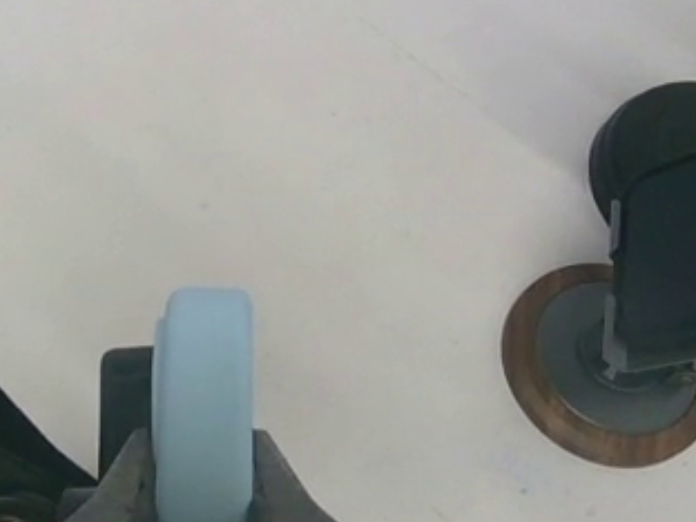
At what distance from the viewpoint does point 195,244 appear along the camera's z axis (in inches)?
15.23

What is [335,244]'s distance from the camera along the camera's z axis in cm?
40.1

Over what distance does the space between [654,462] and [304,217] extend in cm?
18.2

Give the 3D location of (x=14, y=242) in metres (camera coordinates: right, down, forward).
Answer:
(-0.147, -0.009, 0.369)

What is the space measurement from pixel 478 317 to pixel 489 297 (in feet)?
0.04

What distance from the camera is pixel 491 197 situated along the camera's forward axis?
0.43m

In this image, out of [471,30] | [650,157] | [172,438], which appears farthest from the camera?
[471,30]

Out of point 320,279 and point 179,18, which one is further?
point 179,18

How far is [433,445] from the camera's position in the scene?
1.191 ft

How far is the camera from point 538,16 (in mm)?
496

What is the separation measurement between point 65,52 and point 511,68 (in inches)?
8.91

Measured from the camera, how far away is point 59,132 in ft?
1.32

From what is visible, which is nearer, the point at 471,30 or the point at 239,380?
the point at 239,380

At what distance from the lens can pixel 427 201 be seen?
42.2cm

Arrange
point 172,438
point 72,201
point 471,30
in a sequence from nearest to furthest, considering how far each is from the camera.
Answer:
point 172,438, point 72,201, point 471,30

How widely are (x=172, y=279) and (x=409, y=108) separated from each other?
0.15 metres

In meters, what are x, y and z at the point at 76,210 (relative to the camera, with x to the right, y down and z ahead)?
(-0.122, -0.023, 0.383)

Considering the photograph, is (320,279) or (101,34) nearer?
(320,279)

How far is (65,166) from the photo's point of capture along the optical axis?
1.290 feet

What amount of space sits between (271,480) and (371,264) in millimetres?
289

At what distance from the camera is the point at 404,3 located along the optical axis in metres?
0.48

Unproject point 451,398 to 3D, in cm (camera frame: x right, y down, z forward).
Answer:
(4.3, 5.8, 37.5)

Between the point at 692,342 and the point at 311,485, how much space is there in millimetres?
147
